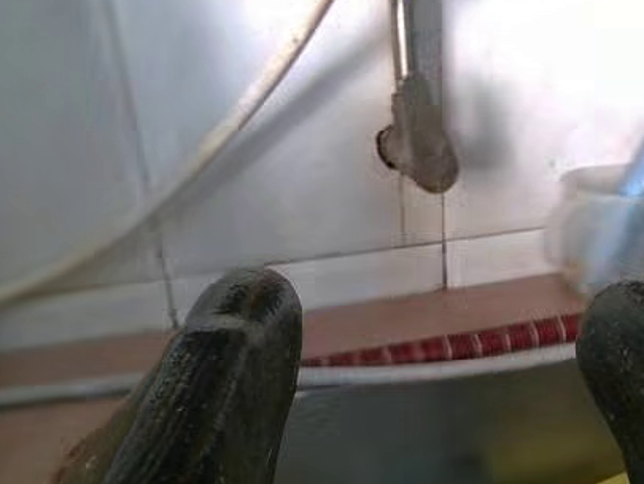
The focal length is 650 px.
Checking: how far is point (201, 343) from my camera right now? Depth: 3.0 inches.
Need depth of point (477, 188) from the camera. I'd estimate 17.4 inches.
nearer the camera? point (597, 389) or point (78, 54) The closer one is point (597, 389).
